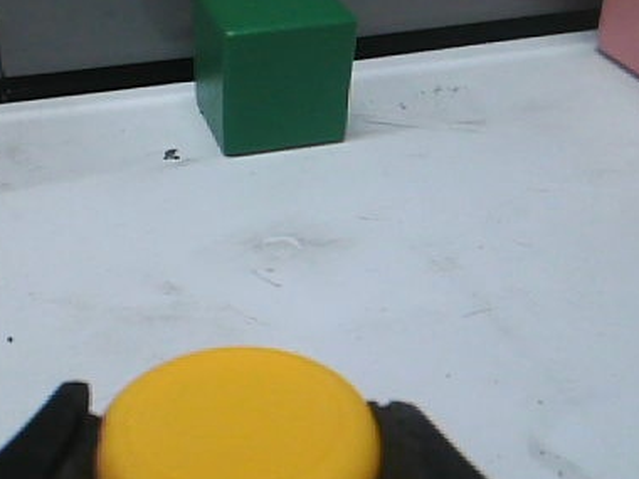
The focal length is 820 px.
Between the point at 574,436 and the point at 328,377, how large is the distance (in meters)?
0.115

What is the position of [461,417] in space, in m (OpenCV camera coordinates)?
(0.036, 0.045, 0.212)

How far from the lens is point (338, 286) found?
250 mm

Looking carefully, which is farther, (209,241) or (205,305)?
(209,241)

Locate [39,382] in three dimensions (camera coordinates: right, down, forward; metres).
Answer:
(-0.073, 0.037, 0.209)

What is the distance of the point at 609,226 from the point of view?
28.6cm

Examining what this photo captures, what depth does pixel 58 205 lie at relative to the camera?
10.80 inches

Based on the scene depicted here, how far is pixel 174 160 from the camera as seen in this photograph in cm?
30.2

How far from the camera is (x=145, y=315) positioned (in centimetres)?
23.3

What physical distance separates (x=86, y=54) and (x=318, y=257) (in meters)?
0.149

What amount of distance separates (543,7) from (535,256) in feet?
0.583

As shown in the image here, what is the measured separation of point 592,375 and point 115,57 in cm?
22.7

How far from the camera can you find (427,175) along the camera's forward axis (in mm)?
306

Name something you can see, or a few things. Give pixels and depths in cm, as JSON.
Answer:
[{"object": "button", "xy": [239, 457], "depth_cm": 10.0}]

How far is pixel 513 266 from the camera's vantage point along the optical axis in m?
0.266

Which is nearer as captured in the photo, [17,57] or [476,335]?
[476,335]

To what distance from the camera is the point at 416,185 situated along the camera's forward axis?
0.985ft

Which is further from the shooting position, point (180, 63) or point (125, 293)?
point (180, 63)
